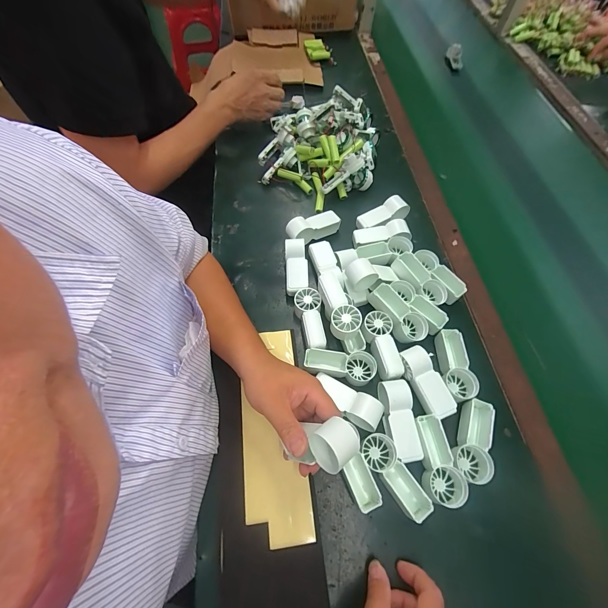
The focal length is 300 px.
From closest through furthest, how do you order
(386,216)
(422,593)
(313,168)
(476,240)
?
(422,593), (386,216), (313,168), (476,240)

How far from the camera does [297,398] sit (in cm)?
31.9

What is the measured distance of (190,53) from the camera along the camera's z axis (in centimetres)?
199.9

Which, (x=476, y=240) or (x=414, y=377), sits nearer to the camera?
(x=414, y=377)

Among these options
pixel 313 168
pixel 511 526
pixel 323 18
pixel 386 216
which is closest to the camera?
pixel 511 526

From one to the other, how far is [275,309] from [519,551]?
0.406m

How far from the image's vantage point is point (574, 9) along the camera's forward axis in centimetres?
90.4

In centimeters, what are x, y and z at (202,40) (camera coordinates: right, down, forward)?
(-64.4, -166.5, 190.2)

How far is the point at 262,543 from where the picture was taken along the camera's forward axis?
33.0 cm

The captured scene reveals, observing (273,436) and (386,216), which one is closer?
(273,436)

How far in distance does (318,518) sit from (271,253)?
1.244 feet

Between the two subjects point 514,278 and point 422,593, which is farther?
point 514,278

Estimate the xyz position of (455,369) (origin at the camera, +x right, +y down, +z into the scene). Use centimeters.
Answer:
(20.2, 8.7, 40.1)

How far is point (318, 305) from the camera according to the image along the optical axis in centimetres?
43.4

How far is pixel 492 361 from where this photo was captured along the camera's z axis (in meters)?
0.433

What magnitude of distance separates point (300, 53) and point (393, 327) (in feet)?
2.772

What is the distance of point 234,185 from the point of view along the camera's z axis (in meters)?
0.606

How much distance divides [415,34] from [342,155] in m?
0.870

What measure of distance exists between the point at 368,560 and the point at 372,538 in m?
0.020

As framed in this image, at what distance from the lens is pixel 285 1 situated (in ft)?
2.183

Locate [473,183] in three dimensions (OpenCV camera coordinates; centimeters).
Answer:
(44.4, -31.6, 79.1)

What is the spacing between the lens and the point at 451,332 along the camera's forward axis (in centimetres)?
41.9

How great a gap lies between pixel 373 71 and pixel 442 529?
982 millimetres
